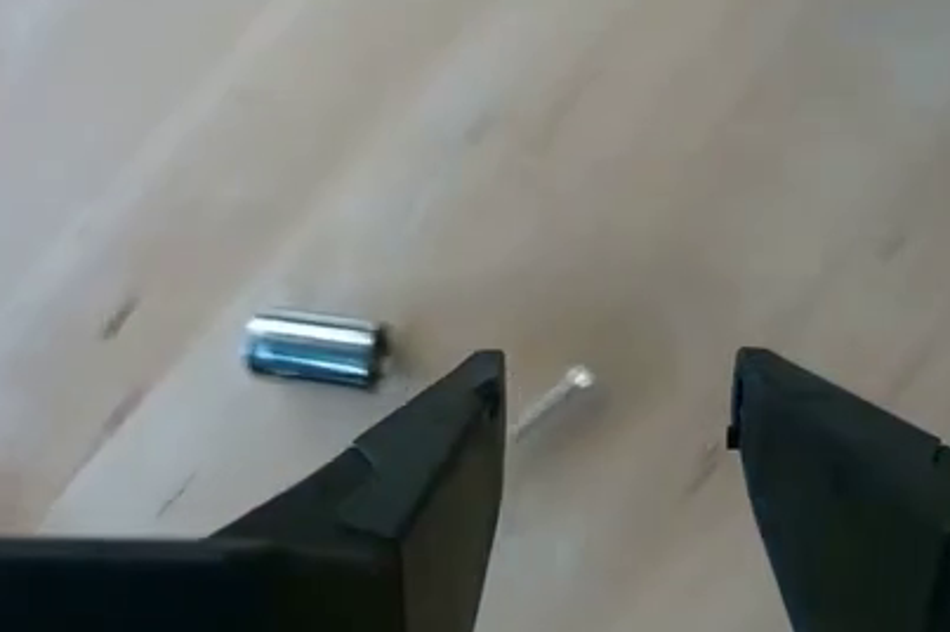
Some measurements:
Which has fewer pixel columns between it and the image's left edge: the small silver cylinder located at (314,350) or the thin pale pin?
Answer:
The small silver cylinder
Suppose this picture is shown in an ordinary, unmirrored preview. Does the thin pale pin appear on the right or left side of the small silver cylinder located at (314,350)?
Answer:
Right
